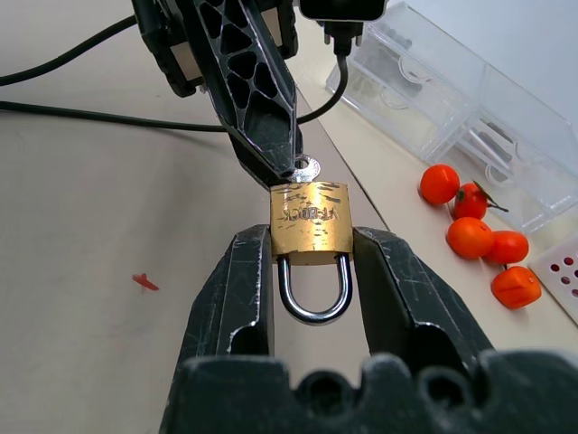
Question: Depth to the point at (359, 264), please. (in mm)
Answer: 102 mm

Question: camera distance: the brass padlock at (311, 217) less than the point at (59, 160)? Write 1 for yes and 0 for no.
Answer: 1

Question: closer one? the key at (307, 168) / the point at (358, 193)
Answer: the key at (307, 168)

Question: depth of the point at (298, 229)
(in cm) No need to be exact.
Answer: 11 cm

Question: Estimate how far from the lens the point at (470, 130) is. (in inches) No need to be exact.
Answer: 16 in

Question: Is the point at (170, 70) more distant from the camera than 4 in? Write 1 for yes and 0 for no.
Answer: 1

